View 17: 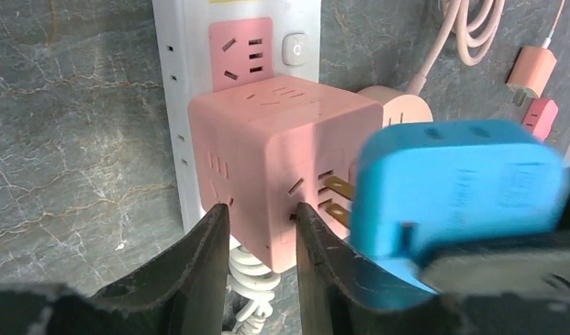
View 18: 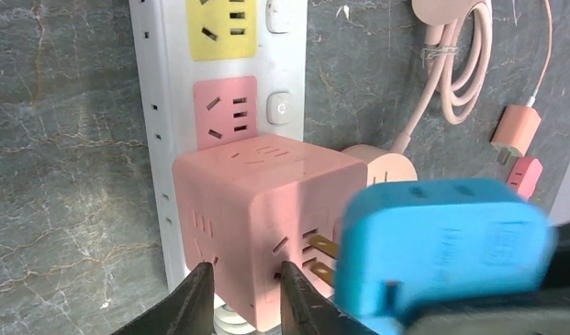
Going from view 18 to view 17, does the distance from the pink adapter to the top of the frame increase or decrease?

decrease

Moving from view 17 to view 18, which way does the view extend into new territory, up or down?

up

